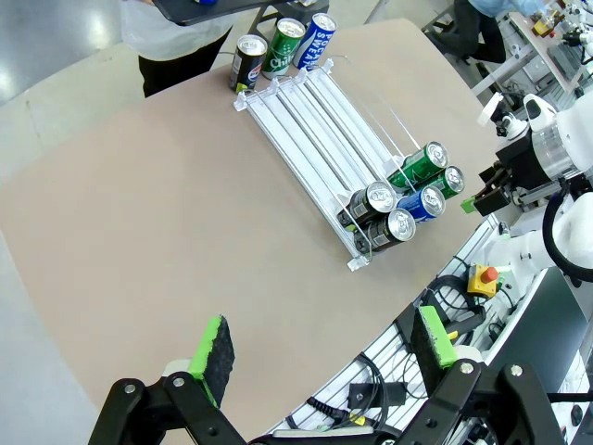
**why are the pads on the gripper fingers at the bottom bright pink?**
They aren't pink, the pads on those fingers are bright green and black.

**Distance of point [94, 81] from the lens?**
approx. 139.6 cm

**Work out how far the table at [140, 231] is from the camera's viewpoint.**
approx. 49.1 cm

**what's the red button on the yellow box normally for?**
Emergency stopping the machine

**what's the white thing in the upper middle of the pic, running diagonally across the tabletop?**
It's a slotted rack with drink cans at its lower end.

